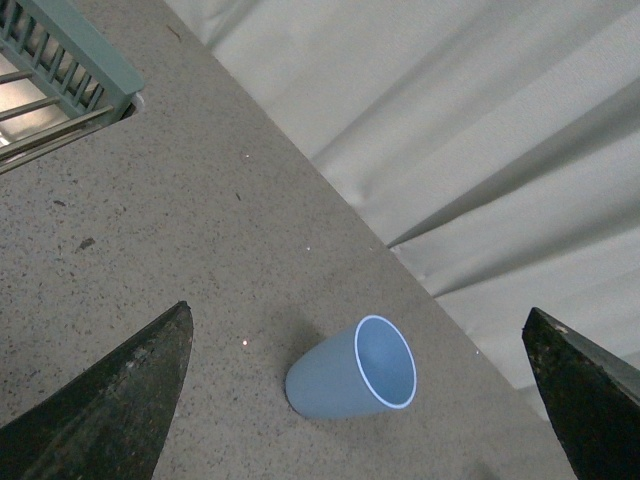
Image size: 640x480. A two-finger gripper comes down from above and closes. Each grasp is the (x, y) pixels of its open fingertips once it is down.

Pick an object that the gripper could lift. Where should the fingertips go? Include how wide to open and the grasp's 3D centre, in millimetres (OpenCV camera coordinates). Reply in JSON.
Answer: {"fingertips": [[344, 320], [382, 422]], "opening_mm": 90, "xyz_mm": [38, 106, 345]}

